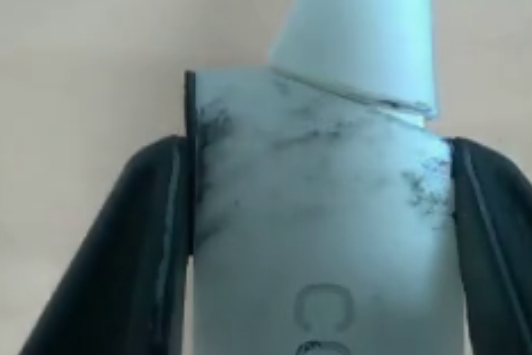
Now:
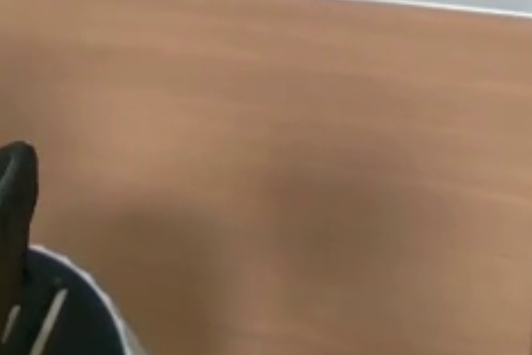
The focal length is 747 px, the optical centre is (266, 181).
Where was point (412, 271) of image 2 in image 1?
hidden
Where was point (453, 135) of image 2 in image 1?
out of view
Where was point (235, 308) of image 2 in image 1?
out of view
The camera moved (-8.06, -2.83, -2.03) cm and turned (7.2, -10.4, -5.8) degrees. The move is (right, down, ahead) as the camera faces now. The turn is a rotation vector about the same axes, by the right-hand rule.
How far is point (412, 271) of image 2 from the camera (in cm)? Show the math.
Match in image 1: hidden, so can't triangulate
Estimated depth ≈ 49.3 cm
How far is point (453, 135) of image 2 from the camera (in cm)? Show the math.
Match in image 1: out of view, so can't triangulate
Estimated depth ≈ 56.5 cm
